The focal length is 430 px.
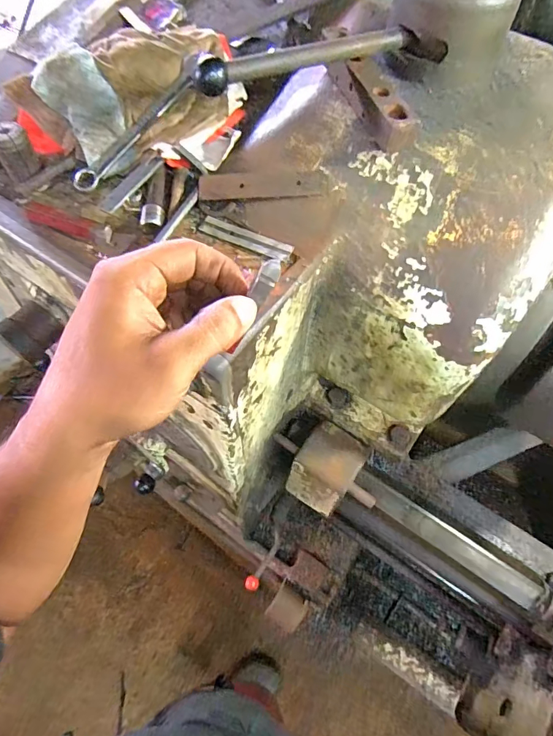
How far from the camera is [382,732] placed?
3.762 ft

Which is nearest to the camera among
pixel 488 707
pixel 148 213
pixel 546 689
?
pixel 148 213

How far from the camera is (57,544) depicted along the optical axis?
0.302m

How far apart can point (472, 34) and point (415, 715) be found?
1448 mm

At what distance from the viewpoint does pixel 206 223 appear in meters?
0.399

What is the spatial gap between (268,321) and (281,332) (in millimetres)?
46

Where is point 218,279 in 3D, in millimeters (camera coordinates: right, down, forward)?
(-31, -48, 232)

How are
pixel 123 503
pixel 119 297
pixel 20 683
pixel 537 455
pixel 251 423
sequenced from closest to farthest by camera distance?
pixel 119 297, pixel 251 423, pixel 537 455, pixel 20 683, pixel 123 503

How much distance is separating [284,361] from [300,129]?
223 millimetres

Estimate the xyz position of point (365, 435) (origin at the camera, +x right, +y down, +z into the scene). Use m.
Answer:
(0.130, 0.097, 0.628)

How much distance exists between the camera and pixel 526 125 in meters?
0.383

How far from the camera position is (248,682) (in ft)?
4.010

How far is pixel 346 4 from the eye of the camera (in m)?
0.505

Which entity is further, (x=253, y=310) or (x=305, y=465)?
(x=305, y=465)

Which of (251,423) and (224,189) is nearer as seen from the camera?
(224,189)

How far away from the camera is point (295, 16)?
1.637ft

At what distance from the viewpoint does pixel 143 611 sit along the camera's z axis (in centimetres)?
127.5

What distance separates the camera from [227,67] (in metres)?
0.337

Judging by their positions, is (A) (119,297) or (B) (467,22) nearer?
(A) (119,297)

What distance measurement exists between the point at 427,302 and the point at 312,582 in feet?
2.350

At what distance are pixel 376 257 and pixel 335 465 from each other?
311mm

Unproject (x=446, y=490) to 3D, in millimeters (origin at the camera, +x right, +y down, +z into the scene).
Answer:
(249, 179, 633)

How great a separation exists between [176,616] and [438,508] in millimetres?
1027
